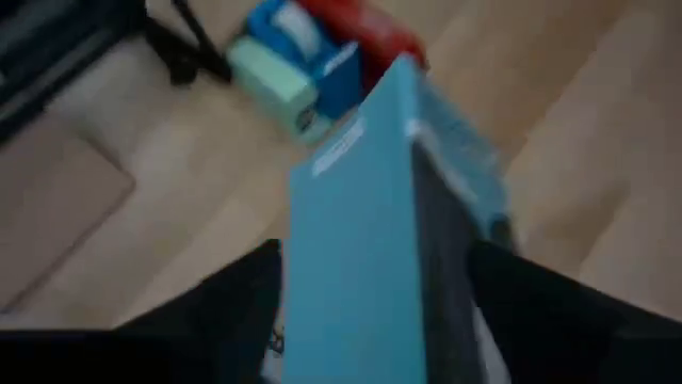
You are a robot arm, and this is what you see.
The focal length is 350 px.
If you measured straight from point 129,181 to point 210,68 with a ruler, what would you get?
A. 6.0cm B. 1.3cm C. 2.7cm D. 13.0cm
D
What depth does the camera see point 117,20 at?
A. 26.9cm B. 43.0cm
A
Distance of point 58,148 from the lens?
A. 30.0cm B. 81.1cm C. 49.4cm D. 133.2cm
A
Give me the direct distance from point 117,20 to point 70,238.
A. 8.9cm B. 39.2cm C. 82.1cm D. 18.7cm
D
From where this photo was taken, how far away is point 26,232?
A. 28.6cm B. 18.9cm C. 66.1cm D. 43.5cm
A
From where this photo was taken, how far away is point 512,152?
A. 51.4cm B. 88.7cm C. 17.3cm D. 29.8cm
D
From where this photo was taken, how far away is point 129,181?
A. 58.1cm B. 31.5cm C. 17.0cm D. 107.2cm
B
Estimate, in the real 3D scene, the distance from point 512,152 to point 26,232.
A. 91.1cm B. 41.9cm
B
